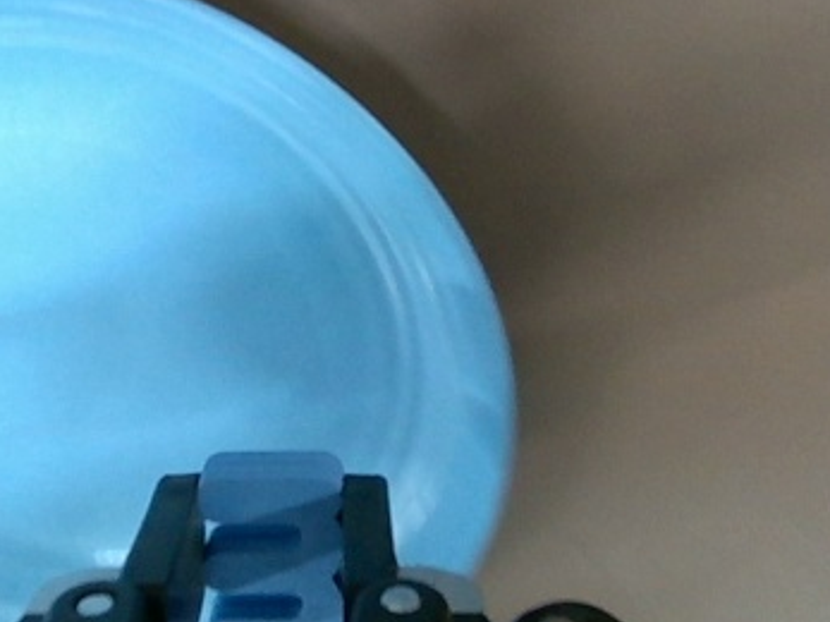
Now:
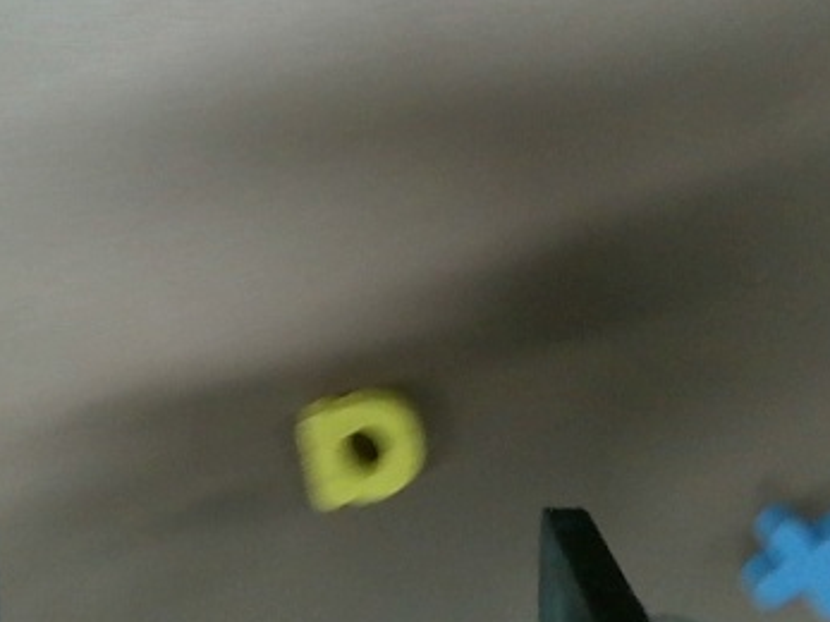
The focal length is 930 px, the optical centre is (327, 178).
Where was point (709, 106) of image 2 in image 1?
out of view
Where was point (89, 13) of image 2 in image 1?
out of view
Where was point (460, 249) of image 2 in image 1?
out of view
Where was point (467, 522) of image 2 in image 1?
out of view
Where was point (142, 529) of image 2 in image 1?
out of view
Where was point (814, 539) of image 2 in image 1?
out of view
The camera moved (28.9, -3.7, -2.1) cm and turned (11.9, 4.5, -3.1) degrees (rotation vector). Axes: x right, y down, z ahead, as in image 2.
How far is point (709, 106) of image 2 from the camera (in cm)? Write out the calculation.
Same point in image 1: out of view, so can't triangulate
Estimated depth: about 20.6 cm
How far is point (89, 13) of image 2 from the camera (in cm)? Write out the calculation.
Same point in image 1: out of view, so can't triangulate
Estimated depth: about 19.7 cm
